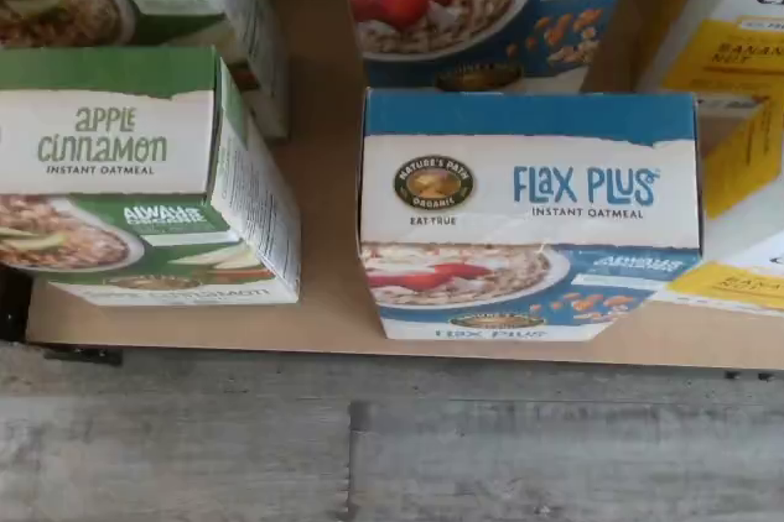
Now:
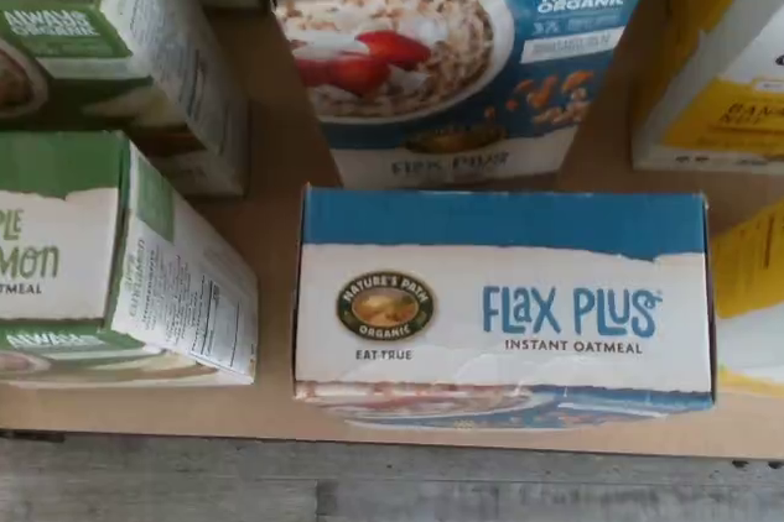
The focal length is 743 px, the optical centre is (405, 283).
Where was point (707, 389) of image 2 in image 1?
[696, 245]
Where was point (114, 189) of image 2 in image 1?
[211, 92]
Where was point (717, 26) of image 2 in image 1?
out of view
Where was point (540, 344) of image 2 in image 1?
[560, 211]
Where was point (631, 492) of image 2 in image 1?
[633, 410]
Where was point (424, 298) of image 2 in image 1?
[465, 176]
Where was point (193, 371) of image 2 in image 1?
[256, 274]
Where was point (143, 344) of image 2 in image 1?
[228, 227]
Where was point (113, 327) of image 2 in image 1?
[212, 202]
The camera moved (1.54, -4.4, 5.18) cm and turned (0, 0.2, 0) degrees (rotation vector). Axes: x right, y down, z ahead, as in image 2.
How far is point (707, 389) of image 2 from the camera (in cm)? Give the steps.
In image 1: (696, 245)
Lens distortion: small
Without the rotation = (696, 245) rotated by (0, -0.2, 0) degrees = (693, 245)
Disparity in y = 245 - 389 = -144 px
Pixels from centre = 245 - 283 = -38 px
Depth = (focal length · move down - pixels from centre · move ahead) / disparity = (743 · (-4.4) - (-38) · 5.18) / (-144) = (-3269.2 - (-196.84)) / (-144) = -3072.36 / (-144) = 21.3 cm
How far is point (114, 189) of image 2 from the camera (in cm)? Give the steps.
In image 1: (211, 92)
Lens distortion: small
Without the rotation = (211, 92) rotated by (0, -0.2, 0) degrees = (208, 92)
Disparity in y = 92 - 189 = -97 px
Pixels from centre = 92 - 283 = -191 px
Depth = (focal length · move down - pixels from centre · move ahead) / disparity = (743 · (-4.4) - (-191) · 5.18) / (-97) = (-3269.2 - (-989.38)) / (-97) = -2279.82 / (-97) = 23.5 cm
